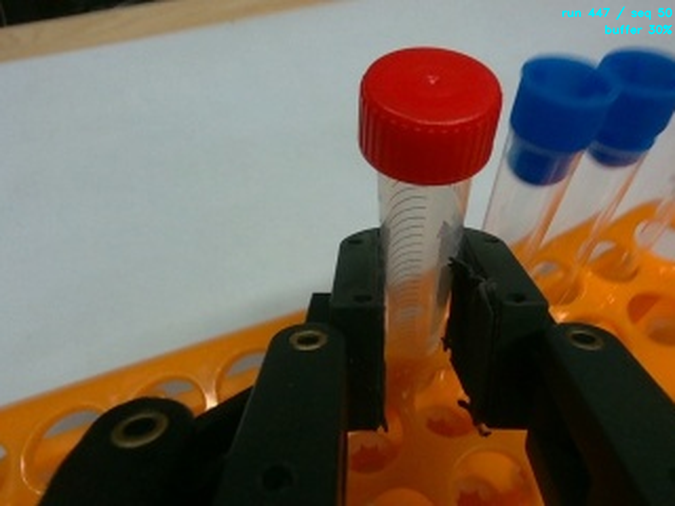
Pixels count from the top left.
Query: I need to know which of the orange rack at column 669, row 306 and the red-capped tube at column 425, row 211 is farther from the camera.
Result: orange rack
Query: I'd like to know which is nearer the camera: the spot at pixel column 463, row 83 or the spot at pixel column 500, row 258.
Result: spot at pixel column 463, row 83
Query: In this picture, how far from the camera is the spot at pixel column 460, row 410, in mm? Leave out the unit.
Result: 114
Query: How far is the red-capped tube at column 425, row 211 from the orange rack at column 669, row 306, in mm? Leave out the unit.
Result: 103
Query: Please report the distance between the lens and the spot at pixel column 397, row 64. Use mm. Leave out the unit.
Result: 65
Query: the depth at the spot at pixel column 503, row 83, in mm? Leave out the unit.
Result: 274
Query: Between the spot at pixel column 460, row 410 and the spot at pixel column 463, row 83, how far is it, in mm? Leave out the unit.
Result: 83
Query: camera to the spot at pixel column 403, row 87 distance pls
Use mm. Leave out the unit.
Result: 62
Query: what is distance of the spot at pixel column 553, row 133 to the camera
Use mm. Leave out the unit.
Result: 75
